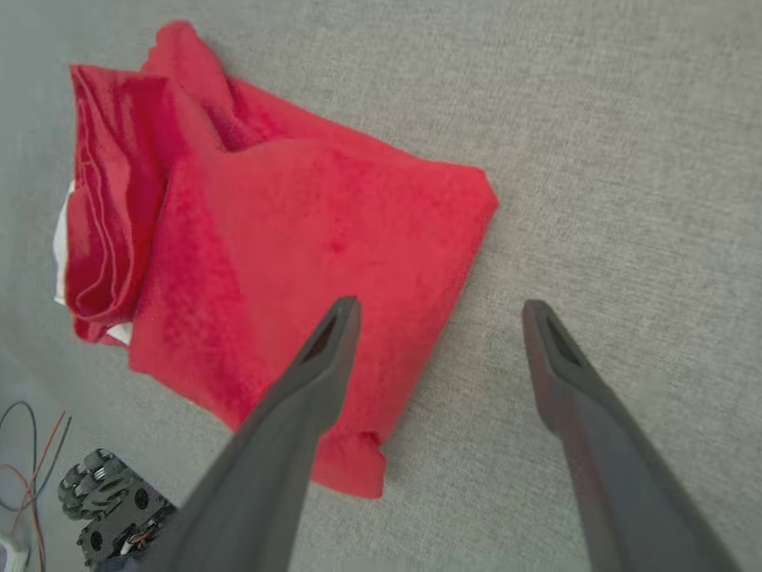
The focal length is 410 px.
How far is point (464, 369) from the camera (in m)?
0.17
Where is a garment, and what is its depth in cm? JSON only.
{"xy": [293, 248], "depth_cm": 16.8}
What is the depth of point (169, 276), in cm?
18.0
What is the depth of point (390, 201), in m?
0.16
